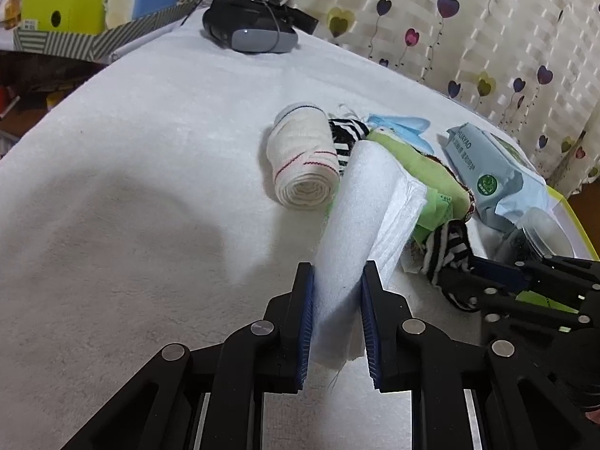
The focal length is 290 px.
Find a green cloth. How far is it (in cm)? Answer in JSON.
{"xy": [447, 198], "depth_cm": 21.6}
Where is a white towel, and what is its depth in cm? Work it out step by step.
Location: (301, 155)
Endpoints: (271, 163), (334, 148)
Apparent size = sqrt((334 - 271)^2 + (163 - 148)^2) = 65 px
Actual size: about 4.3 cm
Distance from the camera = focal length * actual size / apparent size = 290 * 4.3 / 65 = 19.2 cm
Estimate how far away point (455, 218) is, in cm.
22.6
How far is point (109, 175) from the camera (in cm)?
15.4
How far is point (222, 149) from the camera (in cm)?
21.5
